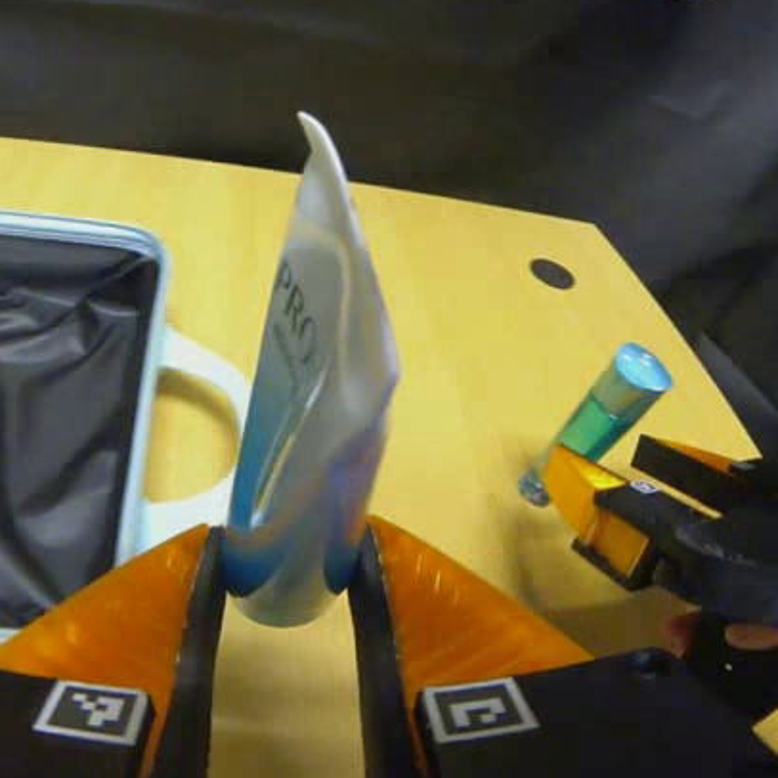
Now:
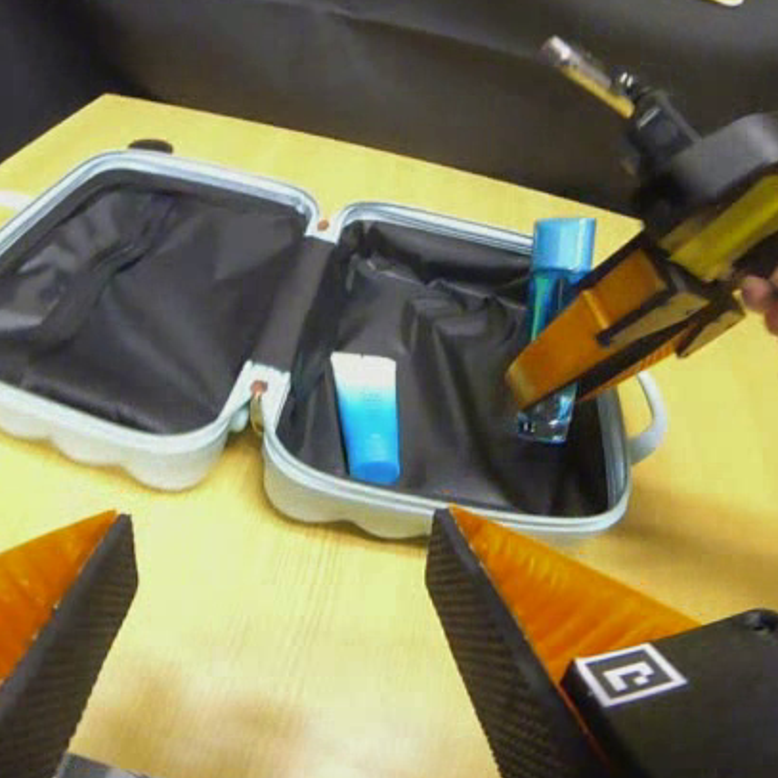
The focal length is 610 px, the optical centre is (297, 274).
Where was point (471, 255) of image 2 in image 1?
[47, 255]
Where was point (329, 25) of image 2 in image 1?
out of view
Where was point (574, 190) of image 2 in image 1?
[263, 155]
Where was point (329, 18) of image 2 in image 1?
out of view
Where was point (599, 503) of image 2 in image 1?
hidden
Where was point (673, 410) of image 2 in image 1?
hidden
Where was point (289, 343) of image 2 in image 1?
out of view
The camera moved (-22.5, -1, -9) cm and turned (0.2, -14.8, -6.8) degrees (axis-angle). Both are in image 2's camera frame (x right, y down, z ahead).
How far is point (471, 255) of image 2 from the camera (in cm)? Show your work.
Same point in image 1: (47, 255)
Lens distortion: too large to triangulate
Estimated depth ≈ 52.9 cm
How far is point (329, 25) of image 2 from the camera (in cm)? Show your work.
Same point in image 1: out of view, so can't triangulate
Estimated depth ≈ 68.3 cm
